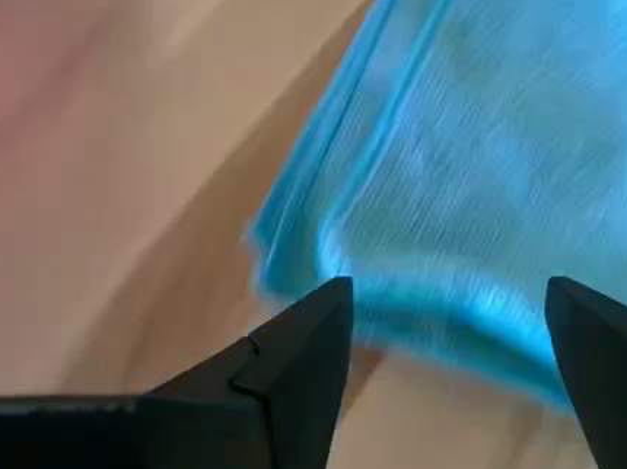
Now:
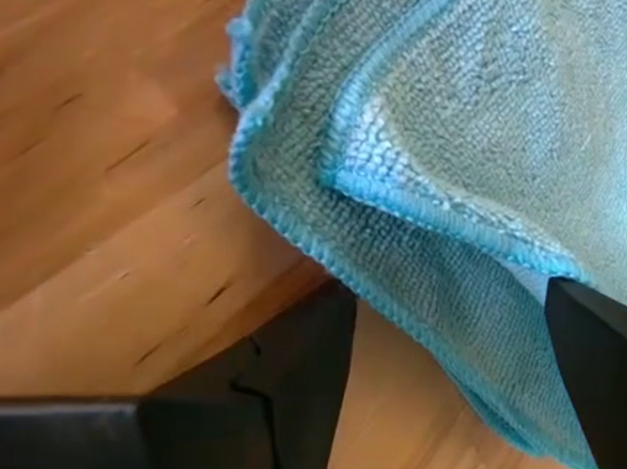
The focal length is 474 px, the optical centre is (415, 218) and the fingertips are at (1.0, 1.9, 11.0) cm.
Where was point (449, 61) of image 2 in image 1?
[397, 167]
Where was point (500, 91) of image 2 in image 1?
[455, 162]
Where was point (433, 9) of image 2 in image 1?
[372, 149]
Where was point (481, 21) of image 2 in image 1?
[413, 130]
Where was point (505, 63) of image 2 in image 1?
[448, 142]
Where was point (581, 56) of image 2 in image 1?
[533, 93]
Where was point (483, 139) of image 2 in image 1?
[448, 200]
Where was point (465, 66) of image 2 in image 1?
[415, 165]
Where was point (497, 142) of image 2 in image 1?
[469, 197]
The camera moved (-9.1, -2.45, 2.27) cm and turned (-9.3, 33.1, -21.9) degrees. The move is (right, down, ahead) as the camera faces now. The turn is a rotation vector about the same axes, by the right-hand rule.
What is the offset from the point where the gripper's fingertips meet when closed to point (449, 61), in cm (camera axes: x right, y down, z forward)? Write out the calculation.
In image 1: (397, 167)
Lens distortion: small
With the camera's turn undone = (397, 167) rotated by (9.3, -33.1, 21.9) degrees = (127, 2)
Parallax in x = 127 - 449 = -322 px
Pixels from centre = 127 - 415 = -288 px
Depth = (focal length × move right - pixels from centre × move ahead) / parallax = (474 × (-9.1) - (-288) × 2.27) / (-322) = (-4313.4 - (-653.76)) / (-322) = -3659.64 / (-322) = 11.4 cm
Right of the camera = (x - centre x) × depth / focal length = (449 - 415) × 11.4 / 474 = 0.8 cm
Down from the camera = (y - centre y) × depth / focal length = (61 - 218) × 11.4 / 474 = -3.8 cm
Offset = (right, down, depth) - fingertips = (0.8, -3.8, 11.4) - (1.0, 1.9, 11.0) = (-0.2, -5.7, 0.4) cm
Would closing now pinch that exact spot? no
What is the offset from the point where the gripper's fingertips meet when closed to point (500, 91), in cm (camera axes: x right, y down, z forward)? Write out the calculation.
In image 1: (455, 162)
Lens distortion: small
With the camera's turn undone = (455, 162) rotated by (9.3, -33.1, 21.9) degrees = (203, 34)
Parallax in x = 203 - 500 = -297 px
Pixels from centre = 203 - 415 = -212 px
Depth = (focal length × move right - pixels from centre × move ahead) / parallax = (474 × (-9.1) - (-212) × 2.27) / (-297) = (-4313.4 - (-481.24)) / (-297) = -3832.16 / (-297) = 12.9 cm
Right of the camera = (x - centre x) × depth / focal length = (500 - 415) × 12.9 / 474 = 2.3 cm
Down from the camera = (y - centre y) × depth / focal length = (91 - 218) × 12.9 / 474 = -3.5 cm
Offset = (right, down, depth) - fingertips = (2.3, -3.5, 12.9) - (1.0, 1.9, 11.0) = (1.3, -5.4, 1.9) cm
Would closing now pinch that exact spot? no
